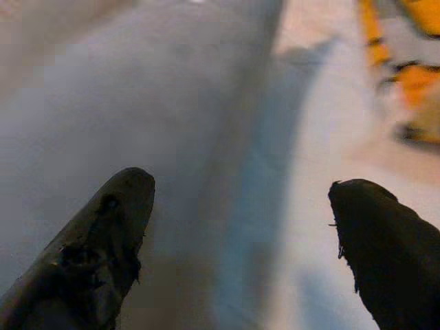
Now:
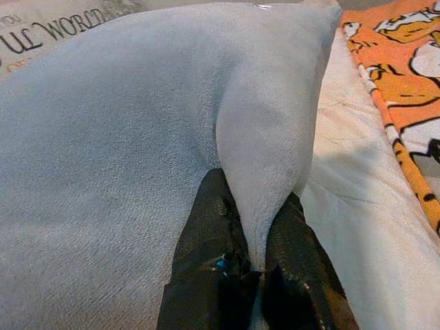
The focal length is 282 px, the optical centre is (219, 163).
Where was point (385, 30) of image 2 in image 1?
out of view
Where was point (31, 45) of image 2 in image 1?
out of view
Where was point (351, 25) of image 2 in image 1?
out of view
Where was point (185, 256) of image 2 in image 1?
on the gripper
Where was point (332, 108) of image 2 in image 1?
out of view
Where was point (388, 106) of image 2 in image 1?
out of view
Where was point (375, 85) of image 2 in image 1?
out of view
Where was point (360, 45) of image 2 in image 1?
out of view
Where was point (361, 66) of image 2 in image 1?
out of view
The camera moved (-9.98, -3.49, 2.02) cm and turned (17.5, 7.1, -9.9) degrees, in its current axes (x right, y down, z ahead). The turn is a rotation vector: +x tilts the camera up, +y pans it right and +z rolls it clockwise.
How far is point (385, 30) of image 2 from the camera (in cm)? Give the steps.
In image 1: out of view, so can't triangulate
Depth ≈ 67.4 cm
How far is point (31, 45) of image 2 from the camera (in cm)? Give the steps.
In image 1: out of view, so can't triangulate
Depth ≈ 74.6 cm
